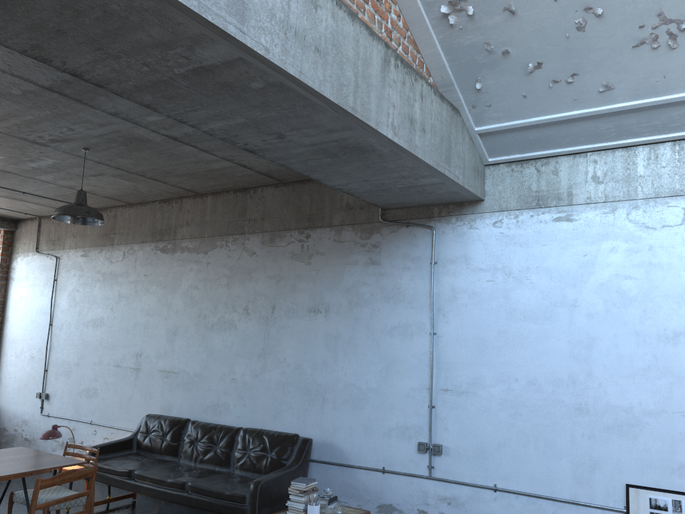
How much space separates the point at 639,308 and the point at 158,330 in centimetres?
580

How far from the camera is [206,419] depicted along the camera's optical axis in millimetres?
7245

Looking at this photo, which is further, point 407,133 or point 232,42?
point 407,133

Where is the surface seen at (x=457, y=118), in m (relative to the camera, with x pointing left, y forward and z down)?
(-1.00, 5.20, -1.22)

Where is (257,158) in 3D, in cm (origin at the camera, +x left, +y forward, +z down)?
(90, 624, -103)

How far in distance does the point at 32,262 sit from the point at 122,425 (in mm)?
3514

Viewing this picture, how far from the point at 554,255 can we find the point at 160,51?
3787 mm

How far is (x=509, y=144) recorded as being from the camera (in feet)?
18.0

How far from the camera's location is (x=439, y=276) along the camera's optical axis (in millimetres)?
5864

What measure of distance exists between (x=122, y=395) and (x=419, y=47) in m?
6.10

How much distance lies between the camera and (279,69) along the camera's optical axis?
10.2 ft

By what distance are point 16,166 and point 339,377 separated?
4437mm

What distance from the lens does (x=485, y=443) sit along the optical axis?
5393 millimetres

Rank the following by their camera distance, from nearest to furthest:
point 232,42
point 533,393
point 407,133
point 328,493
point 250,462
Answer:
1. point 232,42
2. point 407,133
3. point 533,393
4. point 328,493
5. point 250,462

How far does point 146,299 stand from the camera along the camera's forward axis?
814 cm

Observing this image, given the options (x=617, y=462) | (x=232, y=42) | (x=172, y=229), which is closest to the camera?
(x=232, y=42)

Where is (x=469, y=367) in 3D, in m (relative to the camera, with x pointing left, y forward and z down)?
(-1.20, 5.57, 1.04)

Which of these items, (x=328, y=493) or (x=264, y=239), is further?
(x=264, y=239)

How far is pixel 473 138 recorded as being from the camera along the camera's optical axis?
216 inches

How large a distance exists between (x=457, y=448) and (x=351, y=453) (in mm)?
1164

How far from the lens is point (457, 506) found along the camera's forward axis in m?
5.45

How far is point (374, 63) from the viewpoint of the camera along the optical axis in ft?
13.0

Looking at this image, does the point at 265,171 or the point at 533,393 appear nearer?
the point at 533,393
